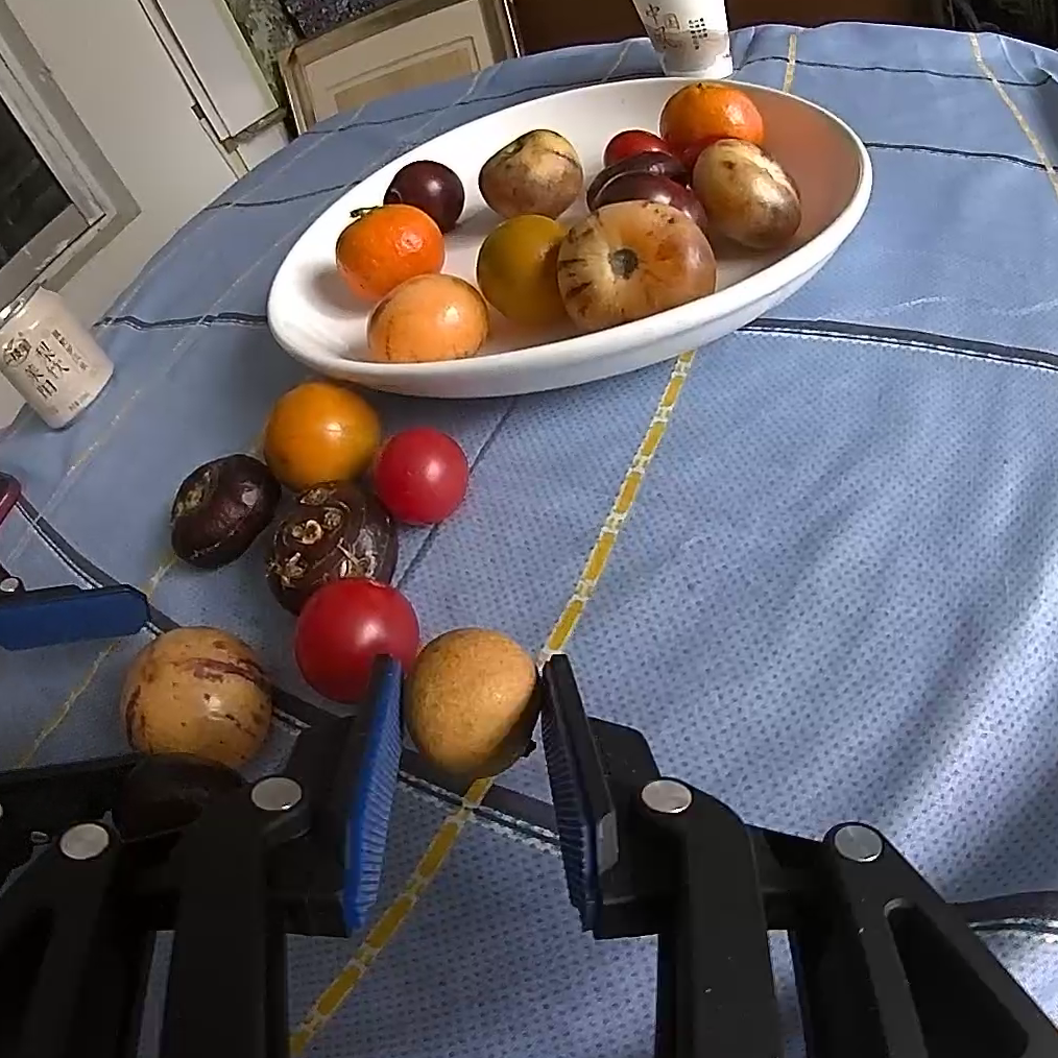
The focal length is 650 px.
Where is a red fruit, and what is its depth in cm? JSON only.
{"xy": [419, 472], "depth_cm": 17.7}
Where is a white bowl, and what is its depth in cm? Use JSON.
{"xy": [315, 316], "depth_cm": 26.0}
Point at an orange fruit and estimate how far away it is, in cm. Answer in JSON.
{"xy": [391, 245], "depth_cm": 24.2}
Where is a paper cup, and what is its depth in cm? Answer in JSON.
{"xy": [680, 5], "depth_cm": 32.0}
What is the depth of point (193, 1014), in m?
0.043
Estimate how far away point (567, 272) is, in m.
0.180
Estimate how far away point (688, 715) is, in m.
0.130
